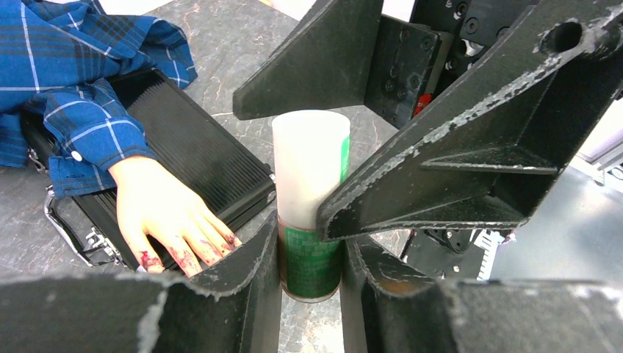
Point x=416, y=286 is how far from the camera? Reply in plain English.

The camera is separated from point x=416, y=286 by 6.7 cm.

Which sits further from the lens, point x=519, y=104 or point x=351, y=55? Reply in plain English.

Of point x=351, y=55 and point x=519, y=104, the one with the larger depth is point x=351, y=55.

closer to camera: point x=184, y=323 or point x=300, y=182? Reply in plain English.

Of point x=184, y=323 and point x=300, y=182, the shallower in depth is point x=184, y=323.

